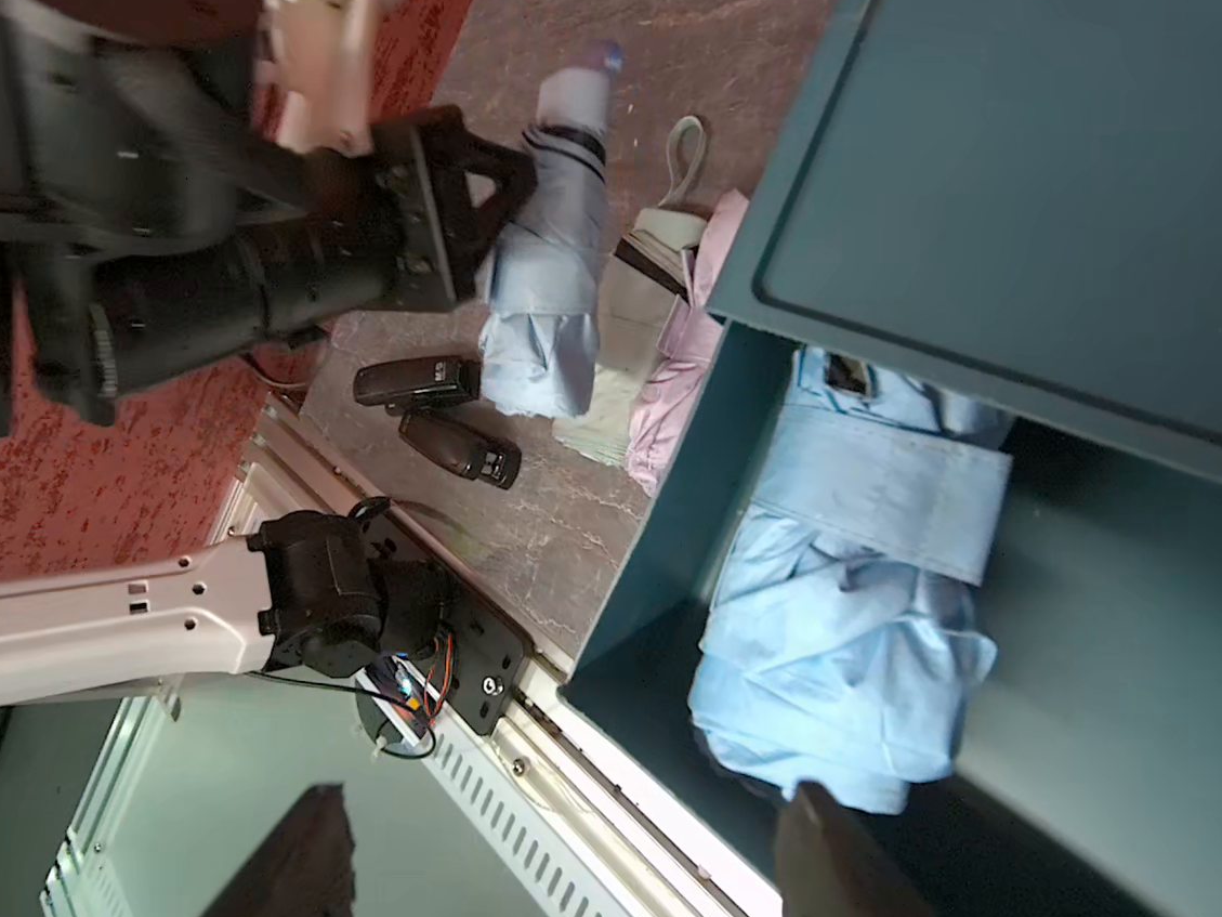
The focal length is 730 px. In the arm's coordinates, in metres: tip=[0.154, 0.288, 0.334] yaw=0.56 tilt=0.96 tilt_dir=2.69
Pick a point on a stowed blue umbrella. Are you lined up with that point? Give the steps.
Stowed blue umbrella: pixel (843, 636)
Going straight down, the gripper lands at: (840, 749)
Gap right in the image ≈ 0.005 m
Gap up in the image ≈ 0.026 m
Image right, in the arm's axes = (cos(yaw), sin(yaw)) = (cos(0.56), sin(0.56)) = (0.847, 0.531)
Image up, in the arm's axes = (-sin(yaw), cos(yaw)) = (-0.531, 0.847)
Move = gap right · image right + gap up · image up = 0.005 · (0.847, 0.531) + 0.026 · (-0.531, 0.847) = (-0.010, 0.025) m
New position = tip + move = (0.154, 0.288) + (-0.010, 0.025) = (0.144, 0.313) m
Length of the move = √((-0.010)² + 0.025²) = 0.027 m
Lined up (within 0.02 m)? 0.027 ≥ 0.02, so no
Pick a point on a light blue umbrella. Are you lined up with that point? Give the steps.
Light blue umbrella: pixel (546, 273)
Going straight down, the gripper lands at: (840, 749)
Gap right in the image ≈ -0.122 m
Gap up in the image ≈ 0.178 m
Image right, in the arm's axes = (cos(yaw), sin(yaw)) = (cos(0.56), sin(0.56)) = (0.847, 0.531)
Image up, in the arm's axes = (-sin(yaw), cos(yaw)) = (-0.531, 0.847)
Move = gap right · image right + gap up · image up = -0.122 · (0.847, 0.531) + 0.178 · (-0.531, 0.847) = (-0.198, 0.086) m
New position = tip + move = (0.154, 0.288) + (-0.198, 0.086) = (-0.044, 0.374) m
Length of the move = √((-0.198)² + 0.086²) = 0.216 m
Lined up (within 0.02 m)? 0.216 ≥ 0.02, so no
